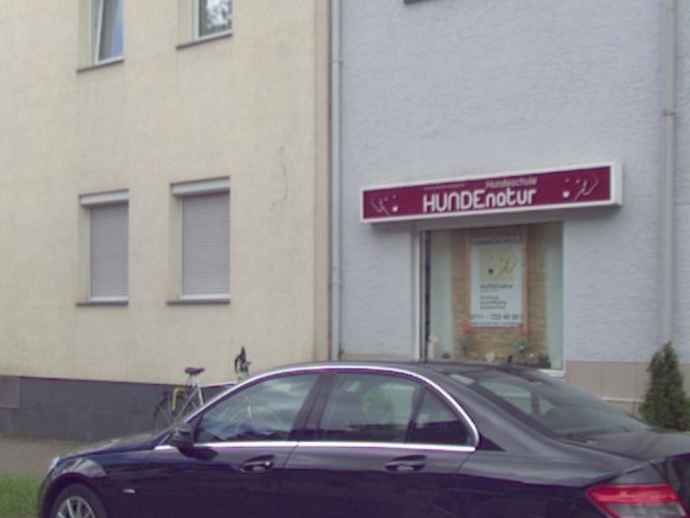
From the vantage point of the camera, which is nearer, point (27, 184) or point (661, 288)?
point (661, 288)

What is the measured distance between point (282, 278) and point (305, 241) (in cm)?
47

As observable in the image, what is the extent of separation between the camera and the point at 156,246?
1211 cm

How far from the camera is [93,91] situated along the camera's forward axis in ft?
42.0

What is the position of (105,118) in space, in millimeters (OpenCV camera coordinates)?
(-2980, -1684, 12703)

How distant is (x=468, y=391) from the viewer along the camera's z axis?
204 inches

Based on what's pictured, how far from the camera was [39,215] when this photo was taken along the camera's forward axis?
13341mm

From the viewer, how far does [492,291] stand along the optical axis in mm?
10270

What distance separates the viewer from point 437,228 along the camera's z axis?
1068 cm

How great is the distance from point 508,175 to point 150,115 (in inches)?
182

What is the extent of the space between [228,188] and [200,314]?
141 centimetres

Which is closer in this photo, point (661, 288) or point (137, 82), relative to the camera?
point (661, 288)

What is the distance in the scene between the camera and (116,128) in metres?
12.6

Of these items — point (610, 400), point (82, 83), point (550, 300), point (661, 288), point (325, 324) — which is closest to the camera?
point (610, 400)

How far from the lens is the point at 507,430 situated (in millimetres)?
4985

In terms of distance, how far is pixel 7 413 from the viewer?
13.6 metres

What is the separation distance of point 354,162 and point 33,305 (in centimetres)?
511

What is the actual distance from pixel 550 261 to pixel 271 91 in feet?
11.3

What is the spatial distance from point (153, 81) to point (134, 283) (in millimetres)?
2323

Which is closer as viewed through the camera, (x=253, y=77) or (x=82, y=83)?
(x=253, y=77)

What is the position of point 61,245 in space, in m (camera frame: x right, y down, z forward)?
(-3.65, -0.18, 13.09)

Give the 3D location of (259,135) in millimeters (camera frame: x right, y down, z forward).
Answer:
(-930, -1284, 11213)

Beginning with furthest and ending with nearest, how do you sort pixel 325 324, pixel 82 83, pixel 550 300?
1. pixel 82 83
2. pixel 325 324
3. pixel 550 300
